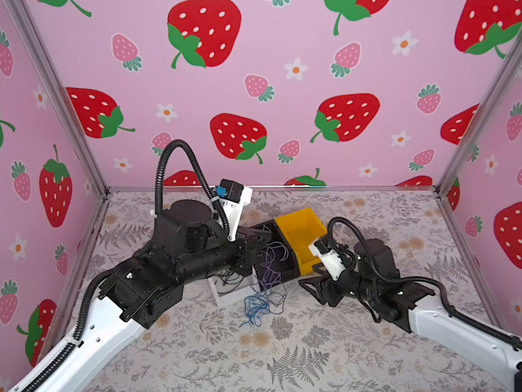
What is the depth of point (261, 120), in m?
1.08
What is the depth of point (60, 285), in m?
1.02
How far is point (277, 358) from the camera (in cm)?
87.3
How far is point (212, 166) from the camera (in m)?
1.19
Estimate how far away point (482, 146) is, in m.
1.09
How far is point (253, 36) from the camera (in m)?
0.89
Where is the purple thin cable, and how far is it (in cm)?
(257, 253), 61.6 cm
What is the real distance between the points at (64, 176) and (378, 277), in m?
0.90
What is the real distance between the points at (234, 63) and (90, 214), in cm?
69.0
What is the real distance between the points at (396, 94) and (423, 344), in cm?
68.0
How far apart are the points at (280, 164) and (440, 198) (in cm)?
57.8
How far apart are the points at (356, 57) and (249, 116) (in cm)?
33.1
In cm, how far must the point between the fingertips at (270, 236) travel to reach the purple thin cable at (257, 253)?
4.6
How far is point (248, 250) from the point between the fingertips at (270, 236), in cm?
10.7
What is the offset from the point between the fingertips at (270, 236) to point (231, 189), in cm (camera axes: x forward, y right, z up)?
-9.9, -6.3, 7.6
